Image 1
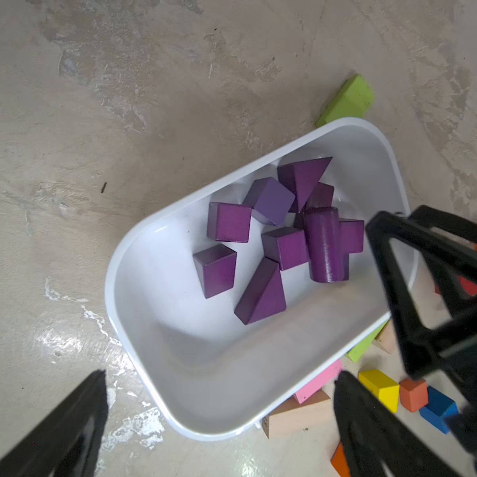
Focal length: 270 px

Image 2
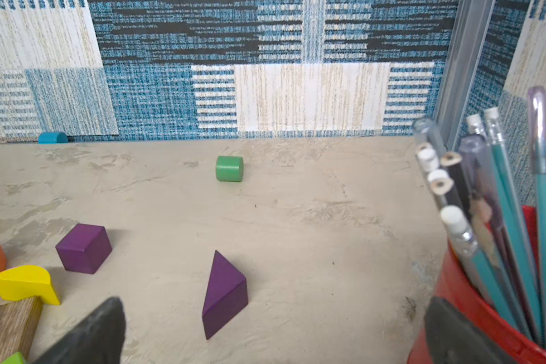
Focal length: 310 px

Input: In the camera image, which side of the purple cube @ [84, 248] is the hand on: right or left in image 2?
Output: right
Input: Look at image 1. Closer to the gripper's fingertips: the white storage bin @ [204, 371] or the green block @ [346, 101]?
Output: the white storage bin
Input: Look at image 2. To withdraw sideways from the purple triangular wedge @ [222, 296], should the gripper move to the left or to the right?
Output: right
